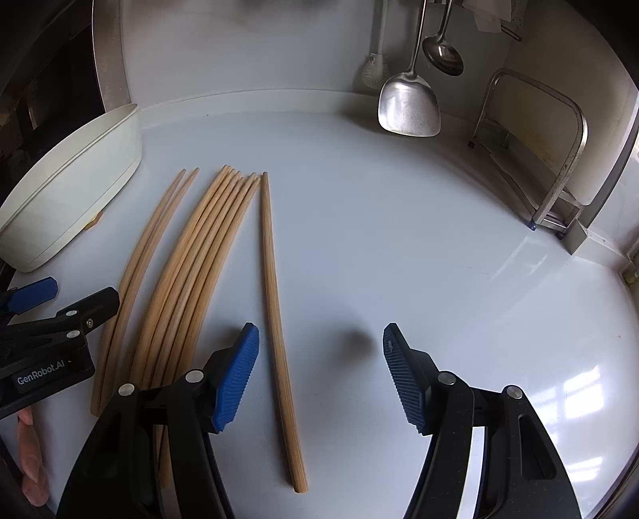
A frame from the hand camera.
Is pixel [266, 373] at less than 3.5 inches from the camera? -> nope
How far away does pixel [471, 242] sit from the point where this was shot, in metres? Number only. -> 0.181
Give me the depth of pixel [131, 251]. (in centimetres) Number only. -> 15.2
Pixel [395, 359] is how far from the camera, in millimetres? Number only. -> 97
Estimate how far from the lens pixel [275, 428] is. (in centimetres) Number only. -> 9.7
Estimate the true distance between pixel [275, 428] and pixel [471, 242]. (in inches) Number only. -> 7.8
